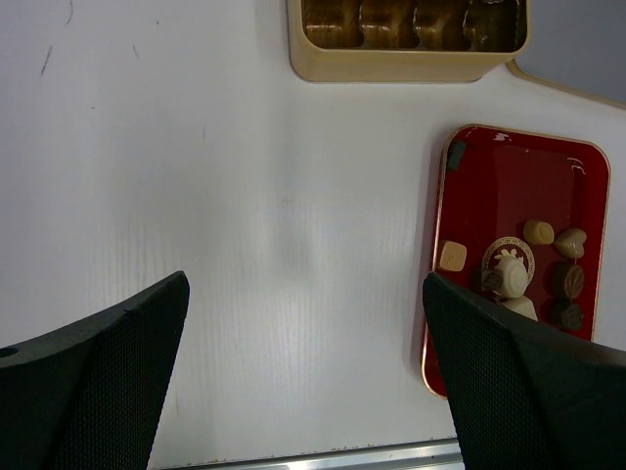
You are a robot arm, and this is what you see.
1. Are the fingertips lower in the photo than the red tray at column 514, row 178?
Yes.
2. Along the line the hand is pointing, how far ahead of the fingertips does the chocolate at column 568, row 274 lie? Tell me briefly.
Close to 11.3 cm.
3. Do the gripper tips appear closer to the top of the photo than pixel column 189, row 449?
Yes.
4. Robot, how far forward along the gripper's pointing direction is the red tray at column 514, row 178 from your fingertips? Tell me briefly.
About 18.4 cm, forward only.
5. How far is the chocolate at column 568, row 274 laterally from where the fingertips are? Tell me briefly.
23.8 cm right, approximately.
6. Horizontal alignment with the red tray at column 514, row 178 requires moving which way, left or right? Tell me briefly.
Hmm, right.
